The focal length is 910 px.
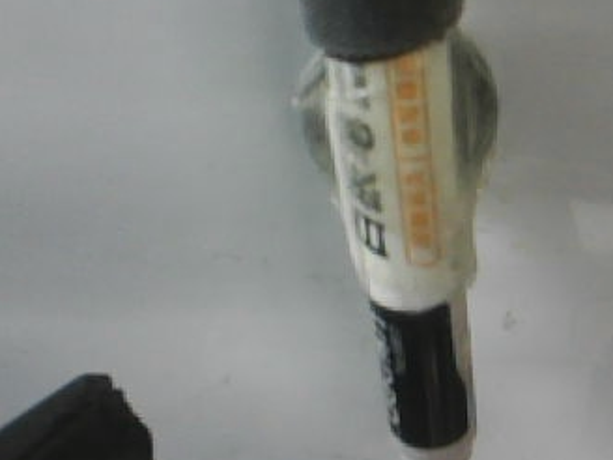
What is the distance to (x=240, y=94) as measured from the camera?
146 millimetres

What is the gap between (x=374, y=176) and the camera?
12.3 cm

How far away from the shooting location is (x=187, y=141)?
0.497 ft

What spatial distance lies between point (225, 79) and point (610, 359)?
9.5cm

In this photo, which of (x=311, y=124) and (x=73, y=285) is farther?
(x=73, y=285)

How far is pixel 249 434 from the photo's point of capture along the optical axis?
7.68 inches

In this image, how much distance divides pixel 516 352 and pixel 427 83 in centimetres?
8.0

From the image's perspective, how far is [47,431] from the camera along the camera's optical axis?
9.9cm

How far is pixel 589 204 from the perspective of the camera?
15.6 cm

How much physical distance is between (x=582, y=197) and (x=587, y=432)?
63 mm

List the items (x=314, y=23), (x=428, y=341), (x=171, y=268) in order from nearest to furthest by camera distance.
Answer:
(x=314, y=23) → (x=428, y=341) → (x=171, y=268)

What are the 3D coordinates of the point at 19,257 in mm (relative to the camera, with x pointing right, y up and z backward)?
(-49, -5, -167)

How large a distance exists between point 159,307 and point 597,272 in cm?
8.1

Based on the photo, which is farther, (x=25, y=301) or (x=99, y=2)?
(x=25, y=301)

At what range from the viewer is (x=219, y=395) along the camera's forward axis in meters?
0.188

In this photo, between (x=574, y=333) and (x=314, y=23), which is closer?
(x=314, y=23)

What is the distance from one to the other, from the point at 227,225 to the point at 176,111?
0.023m

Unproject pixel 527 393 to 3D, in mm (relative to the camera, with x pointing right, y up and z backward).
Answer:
(46, -34, -185)

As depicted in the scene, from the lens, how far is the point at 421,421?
0.474 ft

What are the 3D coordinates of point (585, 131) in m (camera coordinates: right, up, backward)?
(0.046, 0.016, -0.147)

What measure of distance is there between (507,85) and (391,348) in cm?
4.5

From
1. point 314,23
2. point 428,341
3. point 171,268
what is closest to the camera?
point 314,23

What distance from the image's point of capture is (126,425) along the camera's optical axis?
111mm
